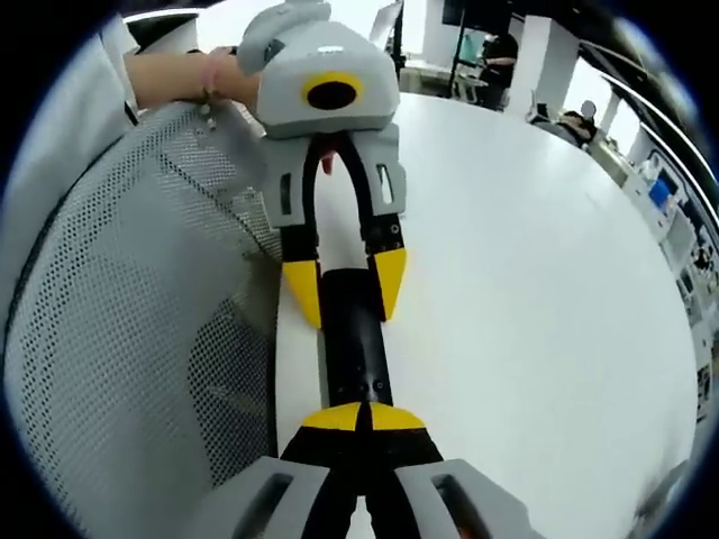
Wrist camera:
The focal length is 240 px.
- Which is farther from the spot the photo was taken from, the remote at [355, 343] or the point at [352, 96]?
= remote at [355, 343]
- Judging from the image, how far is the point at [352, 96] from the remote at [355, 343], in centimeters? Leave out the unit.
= 13.4
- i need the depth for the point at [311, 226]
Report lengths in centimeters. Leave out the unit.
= 13.9
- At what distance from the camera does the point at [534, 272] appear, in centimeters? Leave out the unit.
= 19.1
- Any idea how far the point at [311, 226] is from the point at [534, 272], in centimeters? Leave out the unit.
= 21.1
